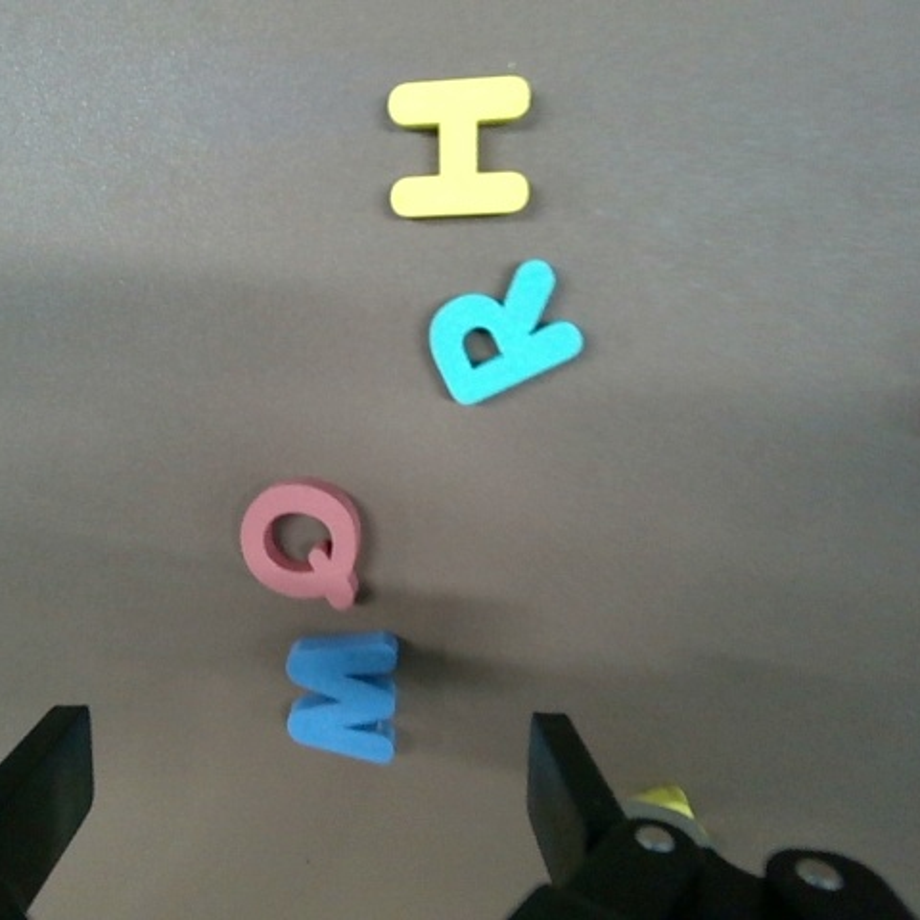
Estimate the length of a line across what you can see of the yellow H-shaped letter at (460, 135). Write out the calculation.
Physical size ≈ 2.9 cm
Endpoints: (458, 79), (463, 213)
Size in the image = √((463 - 458)² + (213 - 79)²) = 134 px
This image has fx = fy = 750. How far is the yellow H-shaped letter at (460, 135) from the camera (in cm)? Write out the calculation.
Depth = focal length × physical size / size in the image = 750 × 2.9 / 134 = 16.2 cm
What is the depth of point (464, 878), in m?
0.228
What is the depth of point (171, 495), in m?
0.208
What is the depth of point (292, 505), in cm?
19.7
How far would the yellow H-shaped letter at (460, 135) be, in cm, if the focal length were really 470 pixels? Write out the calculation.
Depth = focal length × physical size / size in the image = 470 × 2.9 / 134 = 10.2 cm
